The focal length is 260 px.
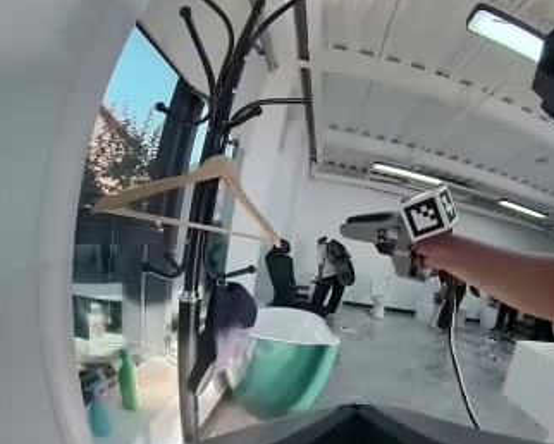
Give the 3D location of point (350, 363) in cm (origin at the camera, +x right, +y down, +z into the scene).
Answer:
(65.2, 135.8, 218.3)

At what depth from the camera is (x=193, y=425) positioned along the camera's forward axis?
0.544 meters

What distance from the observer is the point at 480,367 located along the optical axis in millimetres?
2012

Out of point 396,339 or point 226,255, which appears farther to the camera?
point 396,339

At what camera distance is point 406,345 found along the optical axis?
2.750 meters

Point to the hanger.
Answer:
(178,190)

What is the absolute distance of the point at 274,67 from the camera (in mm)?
2217

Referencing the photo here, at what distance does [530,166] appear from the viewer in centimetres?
258.0

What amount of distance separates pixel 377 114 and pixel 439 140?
3.079ft

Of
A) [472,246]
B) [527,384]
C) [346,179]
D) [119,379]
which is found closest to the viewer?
[472,246]

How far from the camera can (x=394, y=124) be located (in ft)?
10.363

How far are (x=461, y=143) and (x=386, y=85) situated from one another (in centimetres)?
143.9

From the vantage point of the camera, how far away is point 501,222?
3693 mm

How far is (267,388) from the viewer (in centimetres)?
123.0

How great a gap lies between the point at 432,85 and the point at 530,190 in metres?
2.958

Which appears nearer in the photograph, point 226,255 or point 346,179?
point 226,255

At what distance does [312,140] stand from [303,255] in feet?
6.341

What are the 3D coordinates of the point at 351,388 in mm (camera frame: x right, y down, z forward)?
(544, 1325, 1749)
